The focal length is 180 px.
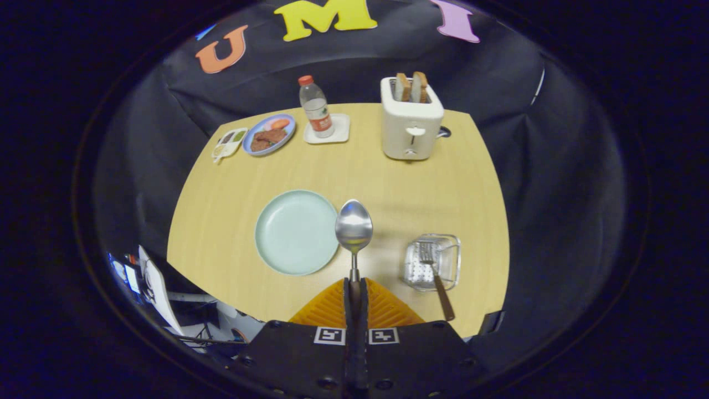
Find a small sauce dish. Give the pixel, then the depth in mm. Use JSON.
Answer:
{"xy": [228, 142], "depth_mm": 522}

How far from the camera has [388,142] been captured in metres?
0.386

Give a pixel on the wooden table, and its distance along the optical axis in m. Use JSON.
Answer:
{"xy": [388, 183], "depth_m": 0.415}

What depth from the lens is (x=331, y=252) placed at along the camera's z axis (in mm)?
336

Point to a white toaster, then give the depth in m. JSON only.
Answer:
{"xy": [411, 121], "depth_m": 0.298}

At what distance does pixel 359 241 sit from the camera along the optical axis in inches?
5.74

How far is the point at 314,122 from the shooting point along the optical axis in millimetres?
422

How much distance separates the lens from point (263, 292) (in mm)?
318

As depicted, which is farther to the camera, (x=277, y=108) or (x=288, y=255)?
(x=277, y=108)

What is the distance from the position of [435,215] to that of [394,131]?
225 mm

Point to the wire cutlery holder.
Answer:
(433, 261)

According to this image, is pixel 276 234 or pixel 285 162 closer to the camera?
pixel 276 234

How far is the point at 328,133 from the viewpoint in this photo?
1.569 feet

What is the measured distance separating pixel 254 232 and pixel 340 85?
2.181 ft

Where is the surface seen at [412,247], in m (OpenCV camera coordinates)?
(0.104, 0.101, 0.331)

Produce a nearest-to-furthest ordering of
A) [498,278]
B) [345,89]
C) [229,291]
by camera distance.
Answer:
[498,278]
[229,291]
[345,89]

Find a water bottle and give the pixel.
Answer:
(316,108)

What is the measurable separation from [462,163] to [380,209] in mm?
288

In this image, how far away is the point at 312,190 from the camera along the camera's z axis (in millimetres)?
421

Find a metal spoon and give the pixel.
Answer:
(354, 228)

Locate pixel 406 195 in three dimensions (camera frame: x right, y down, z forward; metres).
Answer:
(0.106, -0.019, 0.397)

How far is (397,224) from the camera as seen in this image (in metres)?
0.368

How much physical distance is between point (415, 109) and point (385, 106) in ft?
0.197
